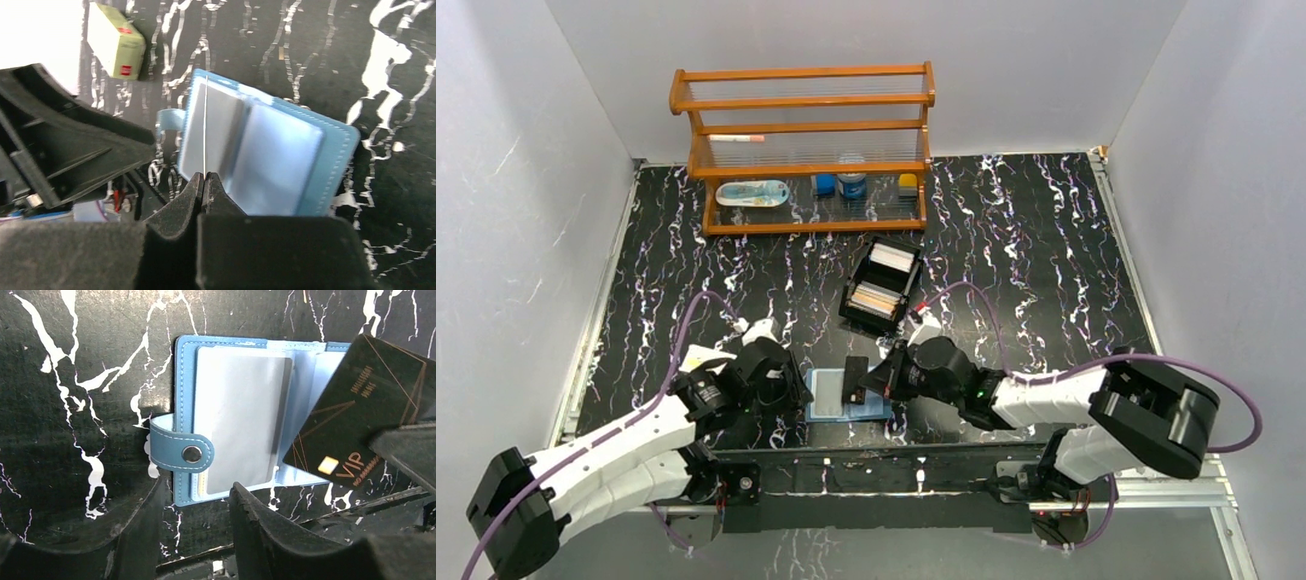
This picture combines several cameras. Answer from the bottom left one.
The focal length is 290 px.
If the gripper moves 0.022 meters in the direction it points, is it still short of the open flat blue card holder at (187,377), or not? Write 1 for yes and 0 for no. 1
